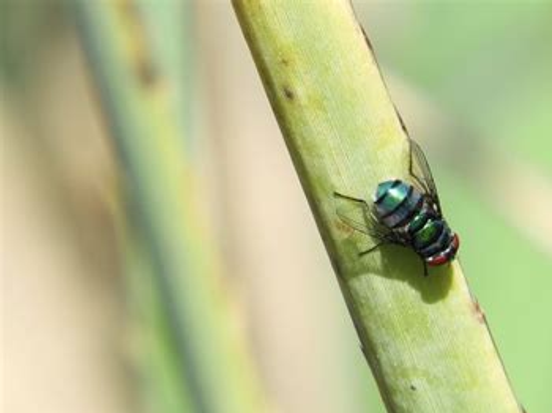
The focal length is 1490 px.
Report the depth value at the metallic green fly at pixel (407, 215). 137 mm
